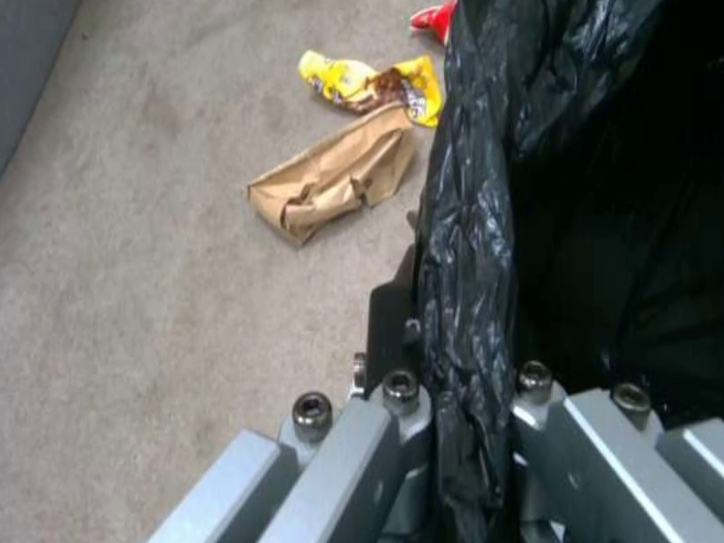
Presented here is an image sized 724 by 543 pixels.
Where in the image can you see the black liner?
(470, 315)

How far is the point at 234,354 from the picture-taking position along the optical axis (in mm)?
445

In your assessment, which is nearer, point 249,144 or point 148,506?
point 148,506

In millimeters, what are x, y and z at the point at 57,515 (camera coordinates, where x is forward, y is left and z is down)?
(402, 280, 169)

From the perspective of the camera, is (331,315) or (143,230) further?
(143,230)

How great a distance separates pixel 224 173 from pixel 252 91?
0.120m

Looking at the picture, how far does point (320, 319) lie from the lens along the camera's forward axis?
0.443 meters

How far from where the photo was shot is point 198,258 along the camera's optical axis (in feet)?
1.658

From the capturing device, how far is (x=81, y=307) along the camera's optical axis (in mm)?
498

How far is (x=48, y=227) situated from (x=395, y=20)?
0.516m

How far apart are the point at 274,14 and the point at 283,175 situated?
0.331 m

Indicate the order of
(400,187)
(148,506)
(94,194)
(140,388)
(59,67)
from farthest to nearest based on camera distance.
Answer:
(59,67)
(94,194)
(400,187)
(140,388)
(148,506)

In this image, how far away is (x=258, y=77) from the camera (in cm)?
63.7

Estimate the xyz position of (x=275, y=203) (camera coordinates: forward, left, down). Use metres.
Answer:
(0.463, 0.090, -0.053)

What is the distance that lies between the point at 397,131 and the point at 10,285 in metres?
0.475

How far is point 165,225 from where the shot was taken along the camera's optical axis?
0.535 metres

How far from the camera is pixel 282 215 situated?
0.451 meters

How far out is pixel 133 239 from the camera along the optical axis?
532 millimetres
